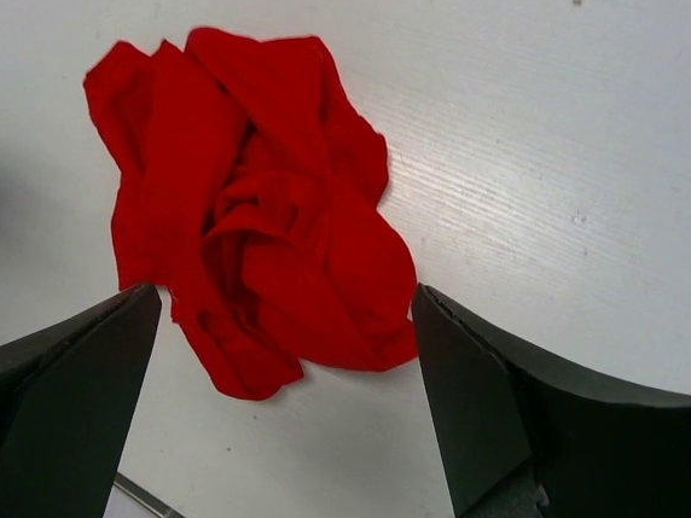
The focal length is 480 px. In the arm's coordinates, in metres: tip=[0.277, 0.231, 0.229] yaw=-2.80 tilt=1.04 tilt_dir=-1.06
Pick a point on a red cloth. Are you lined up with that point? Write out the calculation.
Red cloth: pixel (249, 161)
Where the gripper would land if lowered straight down: (362, 301)
Error right in the image ≈ -0.077 m
Error up in the image ≈ 0.096 m
Image right, in the arm's axes = (cos(yaw), sin(yaw)) = (cos(-2.80), sin(-2.80)) = (-0.942, -0.335)
Image up, in the arm's axes = (-sin(yaw), cos(yaw)) = (0.335, -0.942)
Move = error right × image right + error up × image up = -0.077 × (-0.942, -0.335) + 0.096 × (0.335, -0.942) = (0.105, -0.065) m
Target = tip + move = (0.277, 0.231) + (0.105, -0.065) = (0.382, 0.166) m
Distance to move = √(0.105² + (-0.065)²) = 0.123 m
Lined up (within 0.02 m)? 0.123 ≥ 0.02, so no
